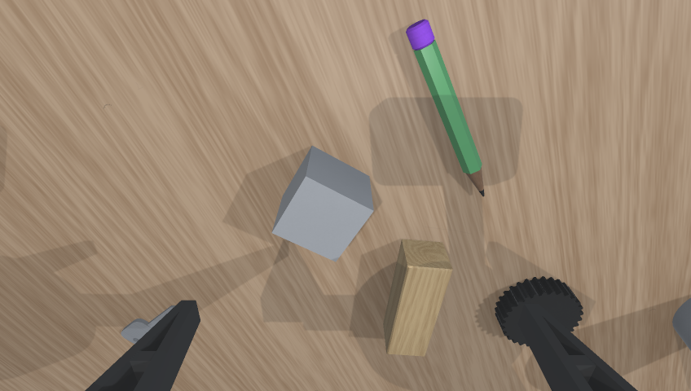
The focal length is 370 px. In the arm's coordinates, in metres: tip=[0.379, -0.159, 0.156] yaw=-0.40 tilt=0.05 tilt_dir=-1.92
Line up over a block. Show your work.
Block: pixel (324, 205)
Where the gripper would land: (355, 212)
Offset right in the picture ≈ -0.015 m
Offset up in the picture ≈ 0.004 m
Picture right, in the arm's axes = (cos(yaw), sin(yaw)) = (cos(-0.40), sin(-0.40)) = (0.921, -0.389)
Picture up, in the arm's axes = (-sin(yaw), cos(yaw)) = (0.389, 0.921)
Move = offset right * picture right + offset up * picture up = -0.015 * (0.921, -0.389) + 0.004 * (0.389, 0.921) = (-0.012, 0.010) m
Target = tip + move = (0.379, -0.159) + (-0.012, 0.010) = (0.367, -0.149) m
Length of the move = sqrt((-0.012)^2 + 0.010^2) = 0.016 m
Lined up before the move (within 0.02 m)? 0.016 < 0.02, so yes
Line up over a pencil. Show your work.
Pencil: pixel (446, 99)
Where the gripper would land: (355, 212)
Offset right in the picture ≈ 0.041 m
Offset up in the picture ≈ 0.045 m
Picture right, in the arm's axes = (cos(yaw), sin(yaw)) = (cos(-0.40), sin(-0.40)) = (0.921, -0.389)
Picture up, in the arm's axes = (-sin(yaw), cos(yaw)) = (0.389, 0.921)
Move = offset right * picture right + offset up * picture up = 0.041 * (0.921, -0.389) + 0.045 * (0.389, 0.921) = (0.055, 0.025) m
Target = tip + move = (0.379, -0.159) + (0.055, 0.025) = (0.434, -0.134) m
Length of the move = sqrt(0.055^2 + 0.025^2) = 0.060 m
Lined up before the move (within 0.02 m)? 0.060 >= 0.02, so no
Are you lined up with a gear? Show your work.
Gear: pixel (543, 295)
Where the gripper would land: (355, 212)
Offset right in the picture ≈ 0.116 m
Offset up in the picture ≈ -0.072 m
Picture right, in the arm's axes = (cos(yaw), sin(yaw)) = (cos(-0.40), sin(-0.40)) = (0.921, -0.389)
Picture up, in the arm's axes = (-sin(yaw), cos(yaw)) = (0.389, 0.921)
Move = offset right * picture right + offset up * picture up = 0.116 * (0.921, -0.389) + (-0.072) * (0.389, 0.921) = (0.079, -0.111) m
Target = tip + move = (0.379, -0.159) + (0.079, -0.111) = (0.458, -0.270) m
Length of the move = sqrt(0.079^2 + (-0.111)^2) = 0.136 m
Lined up (within 0.02 m)? 0.136 >= 0.02, so no
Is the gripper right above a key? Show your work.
Key: pixel (141, 327)
Where the gripper would land: (355, 212)
Offset right in the picture ≈ -0.144 m
Offset up in the picture ≈ -0.117 m
Picture right, in the arm's axes = (cos(yaw), sin(yaw)) = (cos(-0.40), sin(-0.40)) = (0.921, -0.389)
Picture up, in the arm's axes = (-sin(yaw), cos(yaw)) = (0.389, 0.921)
Move = offset right * picture right + offset up * picture up = -0.144 * (0.921, -0.389) + (-0.117) * (0.389, 0.921) = (-0.178, -0.052) m
Target = tip + move = (0.379, -0.159) + (-0.178, -0.052) = (0.201, -0.211) m
Length of the move = sqrt((-0.178)^2 + (-0.052)^2) = 0.185 m
Lined up (within 0.02 m)? 0.185 >= 0.02, so no
